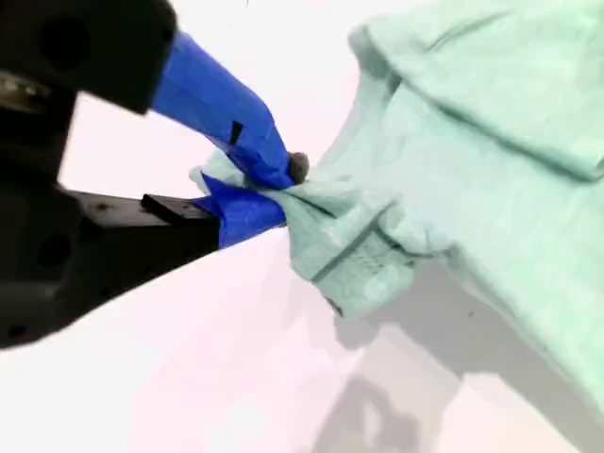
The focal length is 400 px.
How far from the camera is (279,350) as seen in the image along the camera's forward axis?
0.598 ft

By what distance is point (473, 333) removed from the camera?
13.1cm

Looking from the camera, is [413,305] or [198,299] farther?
[198,299]

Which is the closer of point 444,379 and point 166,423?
point 444,379

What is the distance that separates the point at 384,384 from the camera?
14.6cm

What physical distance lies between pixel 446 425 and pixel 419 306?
0.131ft

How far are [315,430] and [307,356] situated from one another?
29 mm

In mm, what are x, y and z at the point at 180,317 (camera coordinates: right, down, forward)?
(-82, 63, 237)

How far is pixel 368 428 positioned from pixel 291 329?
0.176 ft

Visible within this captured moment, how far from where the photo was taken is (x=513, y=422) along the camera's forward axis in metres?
0.119

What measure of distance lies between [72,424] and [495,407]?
28.9 cm

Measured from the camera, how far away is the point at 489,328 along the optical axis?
5.05 inches

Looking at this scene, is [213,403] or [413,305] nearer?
[413,305]

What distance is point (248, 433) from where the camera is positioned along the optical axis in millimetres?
182

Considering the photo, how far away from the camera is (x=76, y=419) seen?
28.2cm

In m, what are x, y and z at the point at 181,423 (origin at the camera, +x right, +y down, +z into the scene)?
(-0.073, 0.116, 0.213)

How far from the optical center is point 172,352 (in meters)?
0.234

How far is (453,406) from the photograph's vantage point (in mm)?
130

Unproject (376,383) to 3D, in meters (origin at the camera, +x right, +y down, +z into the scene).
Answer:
(0.019, 0.066, 0.148)
